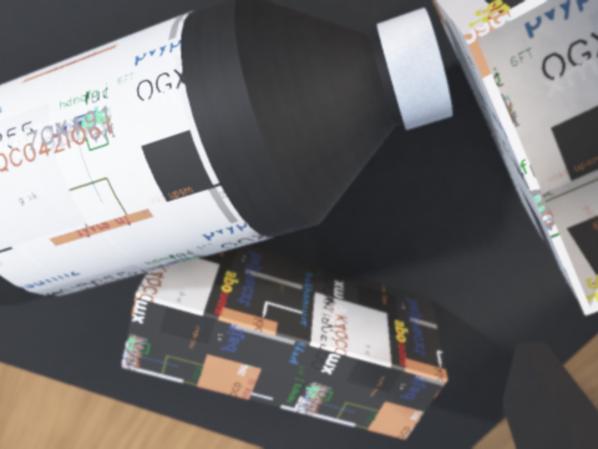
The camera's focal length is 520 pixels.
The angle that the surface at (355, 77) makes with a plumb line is 46°.
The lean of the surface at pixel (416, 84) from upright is 85°.
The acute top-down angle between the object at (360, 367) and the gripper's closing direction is 19°.
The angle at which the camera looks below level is 57°.
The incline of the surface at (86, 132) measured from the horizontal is 34°.
